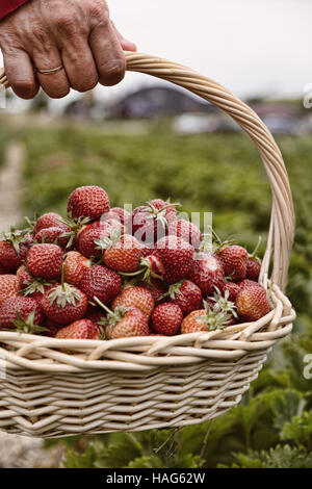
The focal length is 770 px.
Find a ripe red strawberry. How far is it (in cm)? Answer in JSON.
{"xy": [209, 317], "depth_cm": 49.9}
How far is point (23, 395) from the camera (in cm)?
47.4
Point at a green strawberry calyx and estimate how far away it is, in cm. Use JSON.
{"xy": [218, 312], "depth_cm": 52.3}
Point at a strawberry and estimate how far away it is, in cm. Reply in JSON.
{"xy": [124, 322], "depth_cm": 49.5}
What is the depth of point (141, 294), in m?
0.523
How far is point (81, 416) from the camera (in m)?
0.485
